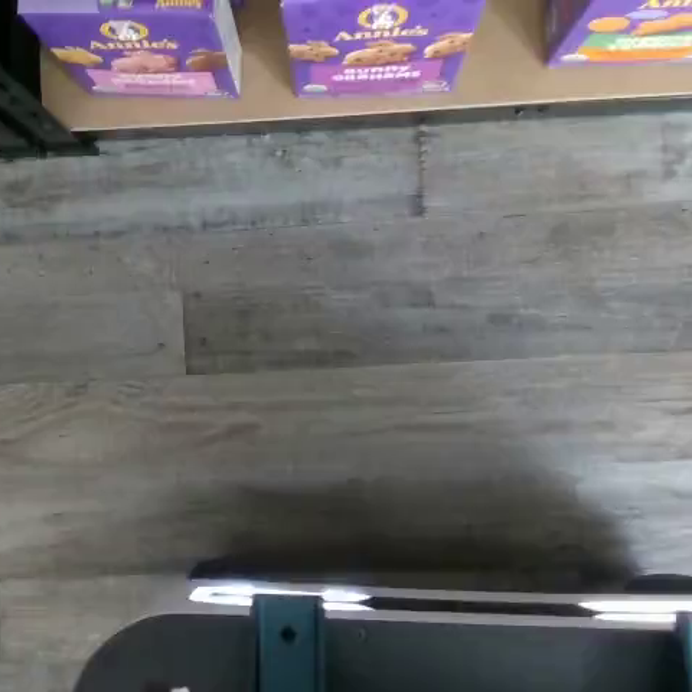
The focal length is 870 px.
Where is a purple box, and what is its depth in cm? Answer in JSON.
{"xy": [352, 46], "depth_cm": 66.6}
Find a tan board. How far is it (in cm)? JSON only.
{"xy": [506, 72], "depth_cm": 77.4}
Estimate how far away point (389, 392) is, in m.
0.838
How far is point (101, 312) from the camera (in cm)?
87.6
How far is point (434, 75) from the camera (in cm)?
73.0
